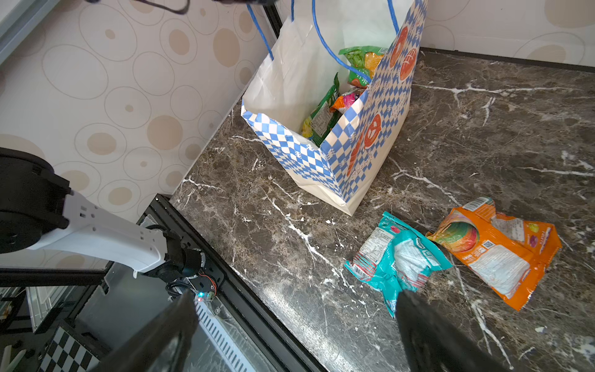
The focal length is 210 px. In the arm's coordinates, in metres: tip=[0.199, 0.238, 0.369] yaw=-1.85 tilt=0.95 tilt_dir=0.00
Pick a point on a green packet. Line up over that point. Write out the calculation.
Green packet: pixel (319, 123)
Spot straight below the gripper: (364, 293)
Error right in the image ≈ -0.047 m
Error up in the image ≈ 0.314 m
Image right, in the arm's axes = (cos(yaw), sin(yaw)) = (cos(-1.85), sin(-1.85)) = (-0.276, -0.961)
Image up, in the arm's axes = (-sin(yaw), cos(yaw)) = (0.961, -0.276)
Move = error right × image right + error up × image up = -0.047 × (-0.276, -0.961) + 0.314 × (0.961, -0.276) = (0.315, -0.041) m
New position = tip + move = (0.199, 0.238) + (0.315, -0.041) = (0.514, 0.197) m
Length of the move = √(0.315² + (-0.041)²) = 0.318 m
Lined up before moving (within 0.02 m)? 0.318 ≥ 0.02, so no
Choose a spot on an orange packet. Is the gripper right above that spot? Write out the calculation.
Orange packet: pixel (507, 247)
Spot straight below the gripper: (364, 293)
Error right in the image ≈ 0.215 m
Error up in the image ≈ 0.060 m
Image right, in the arm's axes = (cos(yaw), sin(yaw)) = (cos(-1.85), sin(-1.85)) = (-0.276, -0.961)
Image up, in the arm's axes = (-sin(yaw), cos(yaw)) = (0.961, -0.276)
Move = error right × image right + error up × image up = 0.215 × (-0.276, -0.961) + 0.060 × (0.961, -0.276) = (-0.002, -0.223) m
New position = tip + move = (0.199, 0.238) + (-0.002, -0.223) = (0.197, 0.015) m
Length of the move = √((-0.002)² + (-0.223)²) = 0.223 m
Lined up (within 0.02 m)? 0.223 ≥ 0.02, so no
